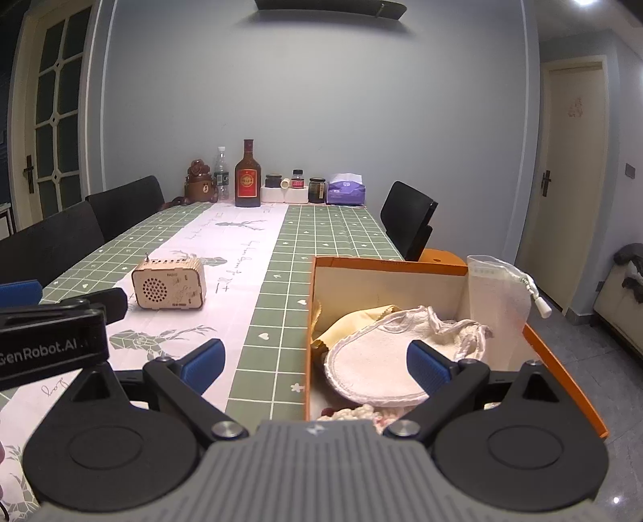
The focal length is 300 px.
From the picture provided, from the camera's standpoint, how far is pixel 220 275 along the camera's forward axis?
0.56 m

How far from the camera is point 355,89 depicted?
42.05 inches

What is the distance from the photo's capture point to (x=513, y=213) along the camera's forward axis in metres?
1.28

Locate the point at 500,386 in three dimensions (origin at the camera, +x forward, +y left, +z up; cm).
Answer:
(7.8, -5.8, -3.7)

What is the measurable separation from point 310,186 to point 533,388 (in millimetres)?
1174

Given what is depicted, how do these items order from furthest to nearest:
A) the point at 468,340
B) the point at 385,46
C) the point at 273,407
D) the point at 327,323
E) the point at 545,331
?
1. the point at 545,331
2. the point at 385,46
3. the point at 327,323
4. the point at 273,407
5. the point at 468,340

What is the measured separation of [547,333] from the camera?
1.61m

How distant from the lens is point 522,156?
1158 millimetres

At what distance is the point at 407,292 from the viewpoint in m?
0.39

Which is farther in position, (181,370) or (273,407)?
(273,407)

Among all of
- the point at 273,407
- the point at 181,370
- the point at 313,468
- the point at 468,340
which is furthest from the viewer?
the point at 273,407

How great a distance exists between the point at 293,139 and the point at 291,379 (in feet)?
3.46

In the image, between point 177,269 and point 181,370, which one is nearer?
point 181,370

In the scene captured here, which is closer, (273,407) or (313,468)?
(313,468)

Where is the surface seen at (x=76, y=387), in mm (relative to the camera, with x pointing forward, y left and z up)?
(62, 70, -34)

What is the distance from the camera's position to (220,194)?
1.19 metres

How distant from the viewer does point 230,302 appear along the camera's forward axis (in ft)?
1.57

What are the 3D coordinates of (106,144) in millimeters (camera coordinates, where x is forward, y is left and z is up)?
(1107, 1019, 607)

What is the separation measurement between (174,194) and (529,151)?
1.71 meters

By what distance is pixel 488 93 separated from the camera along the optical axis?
3.429ft

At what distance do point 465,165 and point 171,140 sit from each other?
1.31 metres

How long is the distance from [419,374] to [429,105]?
1299 mm

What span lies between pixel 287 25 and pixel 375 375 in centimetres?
130.8
